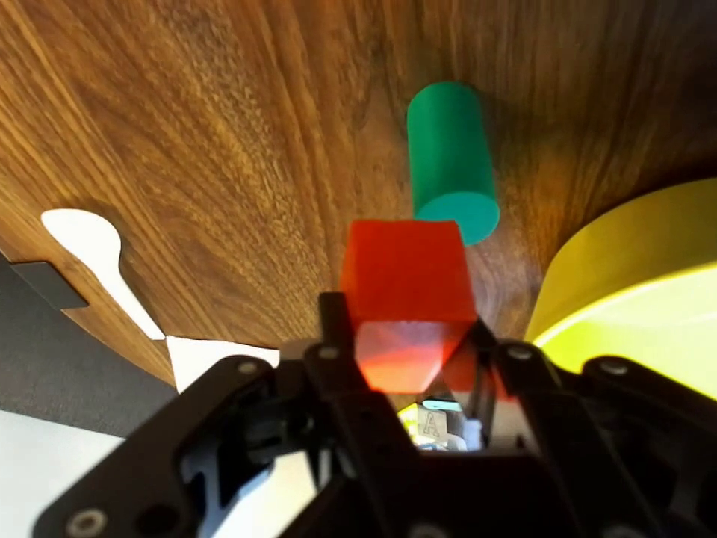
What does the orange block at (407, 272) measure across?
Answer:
3.2 centimetres
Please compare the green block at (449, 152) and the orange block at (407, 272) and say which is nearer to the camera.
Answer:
the orange block
